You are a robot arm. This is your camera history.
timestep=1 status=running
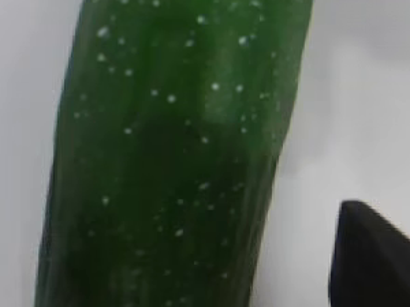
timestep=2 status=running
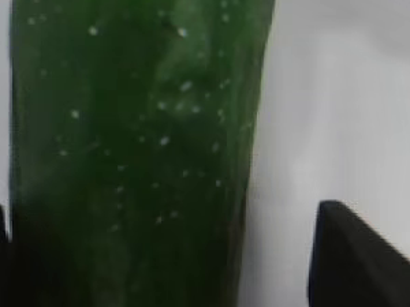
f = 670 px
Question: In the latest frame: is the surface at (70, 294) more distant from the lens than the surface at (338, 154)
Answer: No.

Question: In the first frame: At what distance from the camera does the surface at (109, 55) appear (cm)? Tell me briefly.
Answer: Looks like 11.8 cm.

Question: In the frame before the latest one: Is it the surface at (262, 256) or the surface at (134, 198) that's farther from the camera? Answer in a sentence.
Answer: The farther one is the surface at (262, 256).

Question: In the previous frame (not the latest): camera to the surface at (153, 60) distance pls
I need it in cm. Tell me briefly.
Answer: Depth: 11.6 cm.

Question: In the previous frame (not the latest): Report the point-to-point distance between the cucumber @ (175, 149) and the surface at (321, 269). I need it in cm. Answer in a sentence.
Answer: It comes to 6.2 cm.

